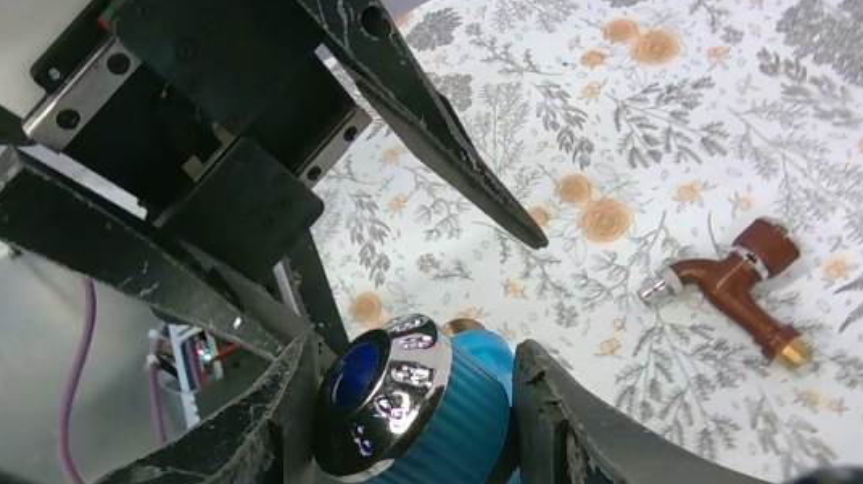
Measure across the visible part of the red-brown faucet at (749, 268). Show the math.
True size ~ 7.0 cm
Edge pixels: (728, 315), (771, 222)
Size in the image = sqrt((771 - 728)**2 + (315 - 222)**2) = 102 px
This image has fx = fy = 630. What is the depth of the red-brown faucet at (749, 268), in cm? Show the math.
Depth = focal length * true size / size in the image = 630 * 7.0 / 102 = 43.2 cm
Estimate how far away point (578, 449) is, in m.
0.09
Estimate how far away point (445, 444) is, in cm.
12.3
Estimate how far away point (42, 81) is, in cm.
16.3
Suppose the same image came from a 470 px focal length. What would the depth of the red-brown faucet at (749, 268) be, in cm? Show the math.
Depth = focal length * true size / size in the image = 470 * 7.0 / 102 = 32.3 cm
